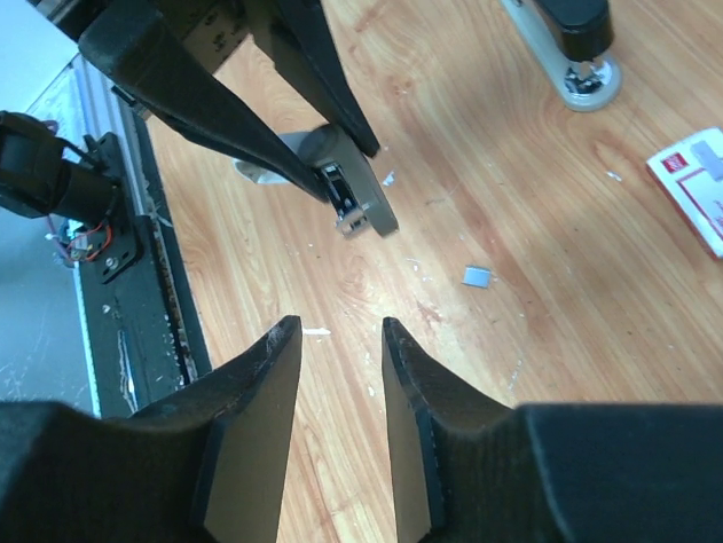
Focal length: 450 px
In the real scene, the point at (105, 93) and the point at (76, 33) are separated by 589 millimeters, point to point.
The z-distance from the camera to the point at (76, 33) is 119 millimeters.
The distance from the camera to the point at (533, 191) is 304 millimeters.
